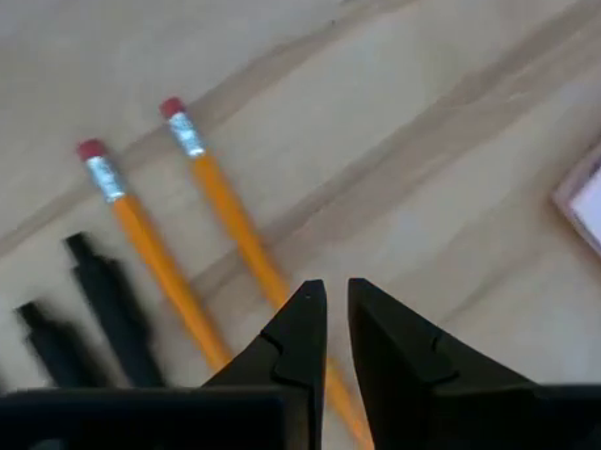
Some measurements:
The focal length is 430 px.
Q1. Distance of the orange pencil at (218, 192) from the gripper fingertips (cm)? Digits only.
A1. 5.3

